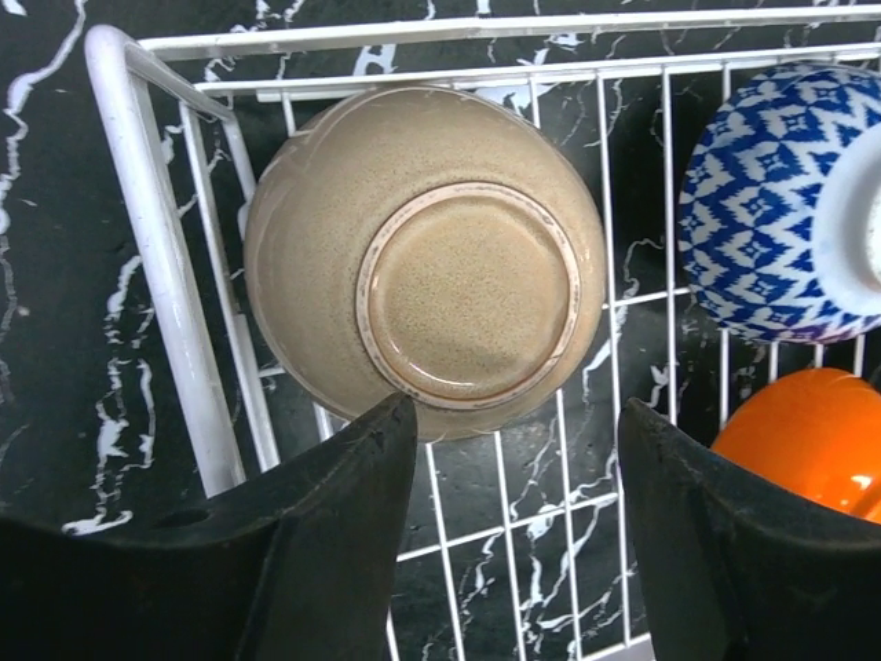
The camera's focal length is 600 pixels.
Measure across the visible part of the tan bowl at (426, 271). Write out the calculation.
True span: about 9.8 cm
Edges: (249, 215), (600, 306)
Apparent span = sqrt((600 - 249)^2 + (306 - 215)^2) = 363 px
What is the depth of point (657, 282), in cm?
28.9
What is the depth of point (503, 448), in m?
0.285
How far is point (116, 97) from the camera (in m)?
0.089
